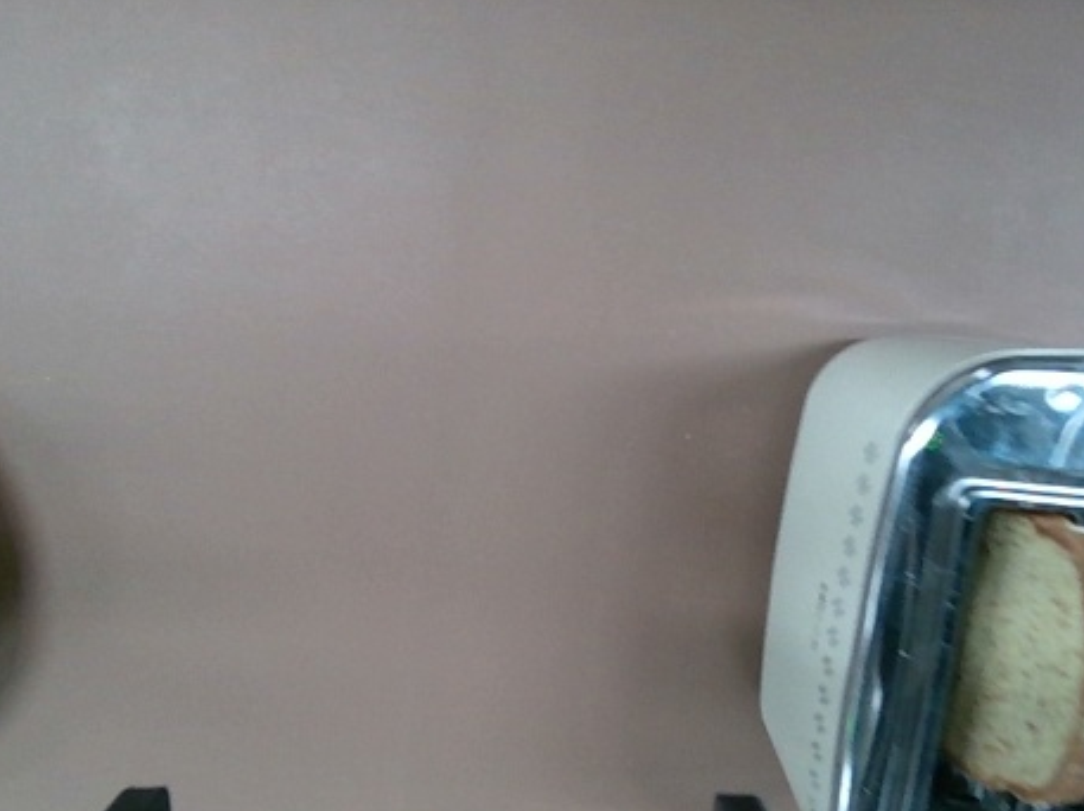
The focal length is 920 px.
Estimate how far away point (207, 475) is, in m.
0.543
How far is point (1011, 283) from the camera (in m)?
0.489
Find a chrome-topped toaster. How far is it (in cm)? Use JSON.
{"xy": [826, 622], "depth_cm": 39.7}
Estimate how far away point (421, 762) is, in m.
0.568
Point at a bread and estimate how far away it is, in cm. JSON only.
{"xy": [1040, 655], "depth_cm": 32.3}
